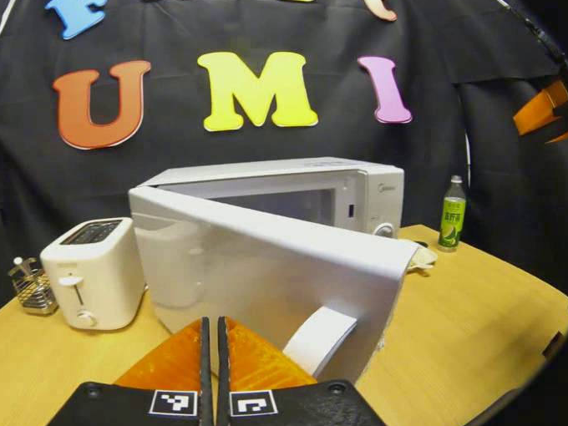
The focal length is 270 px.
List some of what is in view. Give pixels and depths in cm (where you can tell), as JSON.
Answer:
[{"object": "wide white microwave door", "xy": [266, 277], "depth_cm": 15.4}, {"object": "curved white handle", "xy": [320, 337], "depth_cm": 11.6}, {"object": "squat glossy white toaster", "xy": [94, 273], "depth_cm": 28.9}, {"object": "small wire basket", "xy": [32, 287]}]

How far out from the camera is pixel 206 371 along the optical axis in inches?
3.41

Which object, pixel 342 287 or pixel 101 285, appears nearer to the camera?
pixel 342 287

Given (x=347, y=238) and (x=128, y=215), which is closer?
(x=347, y=238)

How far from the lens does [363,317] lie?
118mm

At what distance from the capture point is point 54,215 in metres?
0.554

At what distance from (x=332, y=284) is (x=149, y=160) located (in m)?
0.672

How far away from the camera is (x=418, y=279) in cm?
48.2

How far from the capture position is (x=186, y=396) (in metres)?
0.063

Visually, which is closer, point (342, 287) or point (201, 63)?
point (342, 287)

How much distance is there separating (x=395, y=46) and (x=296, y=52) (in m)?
0.431

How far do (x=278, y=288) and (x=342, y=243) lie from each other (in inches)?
1.95

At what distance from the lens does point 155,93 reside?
608mm

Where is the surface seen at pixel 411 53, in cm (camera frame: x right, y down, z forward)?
(55.5, -68.6, 78.8)

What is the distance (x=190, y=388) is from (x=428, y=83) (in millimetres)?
1140

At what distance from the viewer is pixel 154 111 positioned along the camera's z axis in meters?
0.618

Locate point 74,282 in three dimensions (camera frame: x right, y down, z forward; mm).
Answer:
(-277, 114, 270)

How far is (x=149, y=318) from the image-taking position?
369 millimetres
